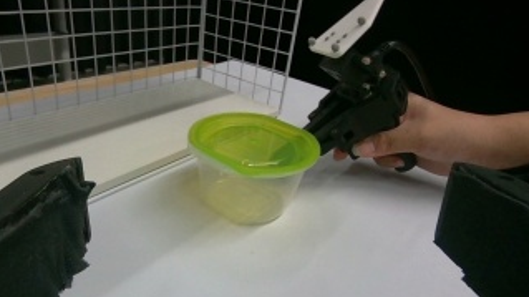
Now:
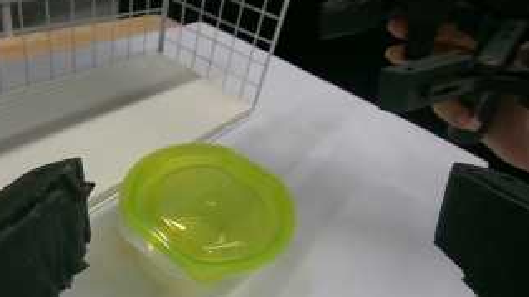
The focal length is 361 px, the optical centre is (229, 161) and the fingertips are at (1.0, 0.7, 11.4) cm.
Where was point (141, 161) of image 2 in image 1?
[197, 123]
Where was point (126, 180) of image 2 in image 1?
[190, 133]
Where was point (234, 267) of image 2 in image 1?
[273, 170]
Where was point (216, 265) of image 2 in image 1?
[259, 168]
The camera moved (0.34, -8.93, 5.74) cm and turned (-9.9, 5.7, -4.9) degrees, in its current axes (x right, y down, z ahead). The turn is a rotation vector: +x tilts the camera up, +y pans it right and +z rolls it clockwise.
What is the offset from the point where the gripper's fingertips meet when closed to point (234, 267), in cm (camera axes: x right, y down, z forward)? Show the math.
In image 1: (273, 170)
Lens distortion: small
Corrected for the turn = (273, 170) rotated by (9.9, -5.7, 4.9) degrees = (239, 110)
Parallax in y = 110 − 267 = -157 px
Pixels from centre = 110 − 161 = -51 px
Depth = (focal length × move down − pixels from centre × move ahead) ÷ parallax = (361 × (-8.93) − (-51) × 5.74) ÷ (-157) = (-3223.73 − (-292.74)) ÷ (-157) = -2930.99 ÷ (-157) = 18.7 cm
Right of the camera = (x − centre x) × depth ÷ focal length = (234 − 229) × 18.7 ÷ 361 = 0.3 cm
Down from the camera = (y − centre y) × depth ÷ focal length = (267 − 161) × 18.7 ÷ 361 = 5.5 cm
From the fingertips = (right, down, depth) − fingertips = (0.3, 5.5, 18.7) − (1.0, 0.7, 11.4) = (-0.7, 4.8, 7.3) cm
Would closing now pinch that exact spot? no
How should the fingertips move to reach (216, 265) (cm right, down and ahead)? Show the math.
In image 1: (259, 168)
Lens distortion: small
Corrected for the turn = (259, 168) rotated by (9.9, -5.7, 4.9) degrees = (225, 106)
Parallax in y = 106 − 265 = -159 px
Pixels from centre = 106 − 161 = -55 px
Depth = (focal length × move down − pixels from centre × move ahead) ÷ parallax = (361 × (-8.93) − (-55) × 5.74) ÷ (-159) = (-3223.73 − (-315.7)) ÷ (-159) = -2908.03 ÷ (-159) = 18.3 cm
Right of the camera = (x − centre x) × depth ÷ focal length = (216 − 229) × 18.3 ÷ 361 = -0.7 cm
Down from the camera = (y − centre y) × depth ÷ focal length = (265 − 161) × 18.3 ÷ 361 = 5.3 cm
From the fingertips = (right, down, depth) − fingertips = (-0.7, 5.3, 18.3) − (1.0, 0.7, 11.4) = (-1.7, 4.6, 6.9) cm
Would closing now pinch that exact spot? no
